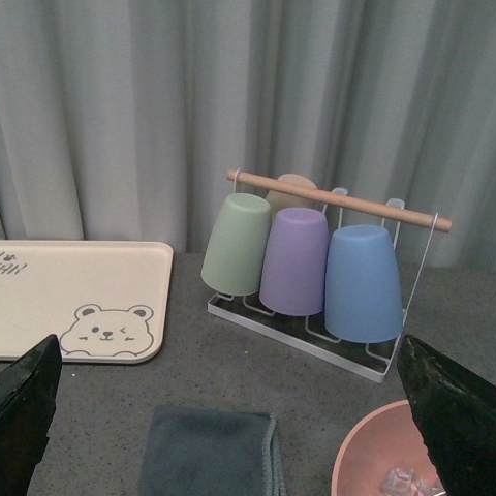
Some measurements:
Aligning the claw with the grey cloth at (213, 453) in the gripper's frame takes 1.5 cm right and 26.7 cm down.
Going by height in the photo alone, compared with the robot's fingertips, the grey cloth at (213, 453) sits lower.
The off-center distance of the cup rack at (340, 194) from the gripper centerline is 15.9 cm right.
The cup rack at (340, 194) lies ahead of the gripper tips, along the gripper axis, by 34.9 cm.
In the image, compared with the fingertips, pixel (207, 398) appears lower.
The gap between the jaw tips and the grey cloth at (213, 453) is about 30.6 cm.
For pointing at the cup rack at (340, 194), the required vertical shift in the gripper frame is down.
